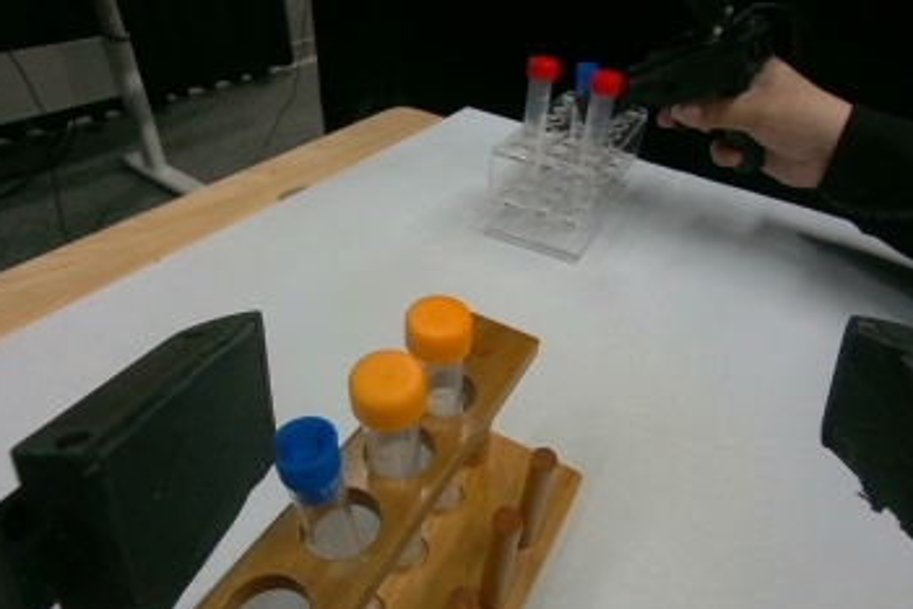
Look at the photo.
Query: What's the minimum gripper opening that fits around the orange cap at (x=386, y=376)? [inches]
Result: 0.8 inches.
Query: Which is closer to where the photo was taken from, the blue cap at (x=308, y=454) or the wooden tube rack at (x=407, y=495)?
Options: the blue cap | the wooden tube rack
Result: the blue cap
